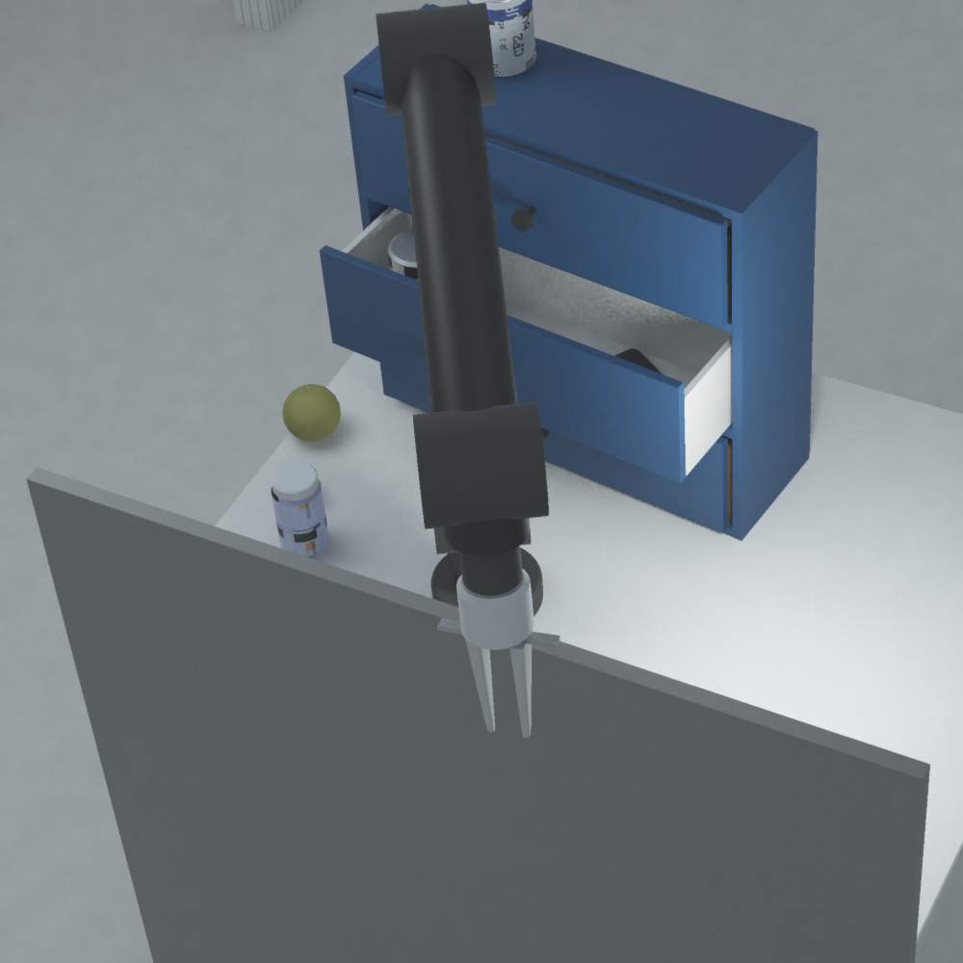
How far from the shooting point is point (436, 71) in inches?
98.58

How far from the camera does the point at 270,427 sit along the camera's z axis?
166.98 inches

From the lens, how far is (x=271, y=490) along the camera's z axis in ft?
10.221

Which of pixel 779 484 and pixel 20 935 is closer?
pixel 779 484

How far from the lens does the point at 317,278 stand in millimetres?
4507

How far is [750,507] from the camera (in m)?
3.115

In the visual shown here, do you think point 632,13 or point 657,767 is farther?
point 632,13

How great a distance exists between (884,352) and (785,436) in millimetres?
1188

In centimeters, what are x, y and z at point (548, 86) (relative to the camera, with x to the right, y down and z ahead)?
(7.6, -45.1, 297.7)

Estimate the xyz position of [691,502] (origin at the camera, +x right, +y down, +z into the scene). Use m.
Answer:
(0.252, 0.025, 3.119)

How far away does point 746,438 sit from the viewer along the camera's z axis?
3.026 m

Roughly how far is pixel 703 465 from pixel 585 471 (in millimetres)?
192

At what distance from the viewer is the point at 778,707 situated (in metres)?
2.938

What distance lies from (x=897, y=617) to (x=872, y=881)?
0.519 meters

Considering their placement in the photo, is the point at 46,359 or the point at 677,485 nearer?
the point at 677,485

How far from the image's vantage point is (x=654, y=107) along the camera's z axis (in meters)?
2.934

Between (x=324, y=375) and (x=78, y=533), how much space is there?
1518 millimetres
